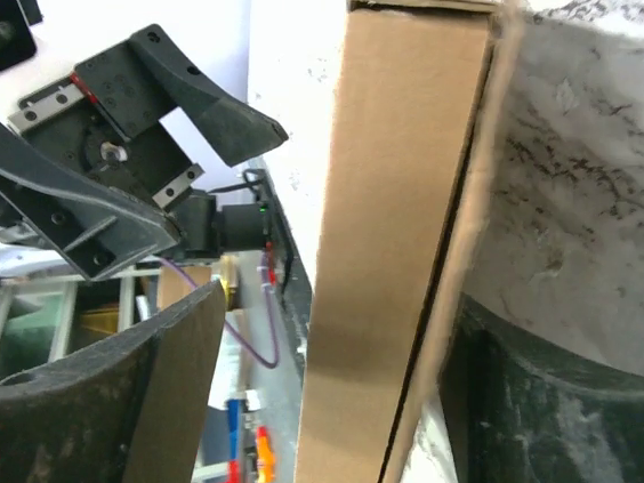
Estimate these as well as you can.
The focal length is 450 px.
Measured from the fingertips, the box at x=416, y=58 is 9 cm away.
